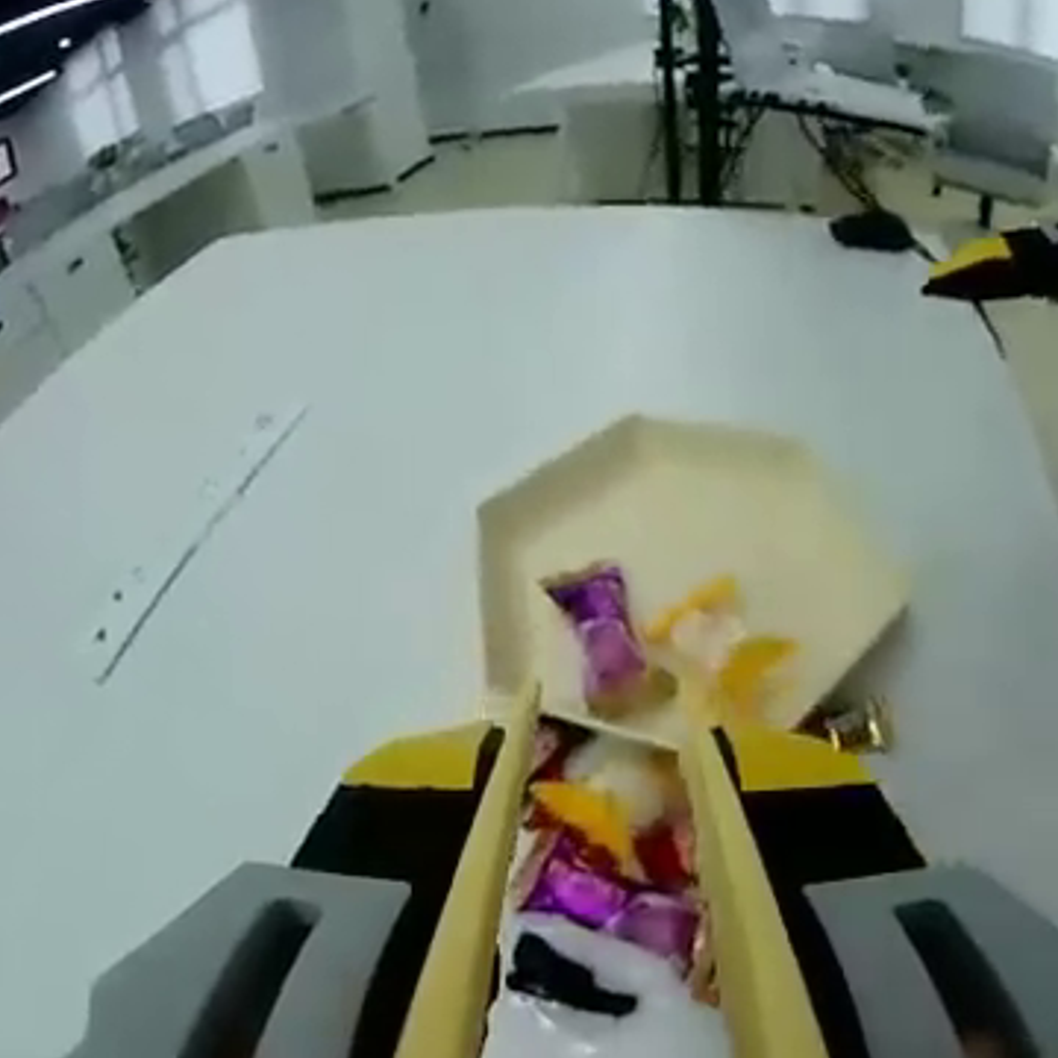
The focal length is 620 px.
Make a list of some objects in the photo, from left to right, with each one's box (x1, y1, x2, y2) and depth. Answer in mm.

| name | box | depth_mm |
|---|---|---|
| white plastic strip | [82, 406, 306, 685] | 346 |
| beige octagonal tray | [476, 414, 908, 744] | 359 |
| purple wrapped candy | [520, 838, 699, 976] | 184 |
| purple wrapped candy | [541, 561, 667, 717] | 262 |

